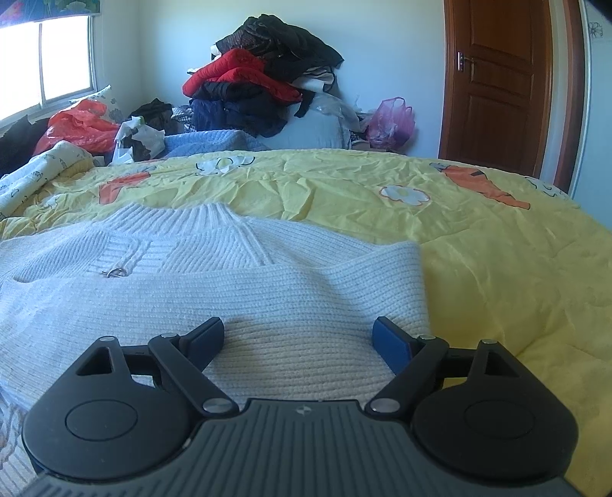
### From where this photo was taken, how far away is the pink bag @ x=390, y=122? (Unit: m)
1.555 metres

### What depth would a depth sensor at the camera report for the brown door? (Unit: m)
1.356 metres

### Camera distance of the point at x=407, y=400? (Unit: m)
0.058 metres

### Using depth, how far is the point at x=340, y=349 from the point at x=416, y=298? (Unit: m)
0.052 metres

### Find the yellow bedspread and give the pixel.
x=497, y=267

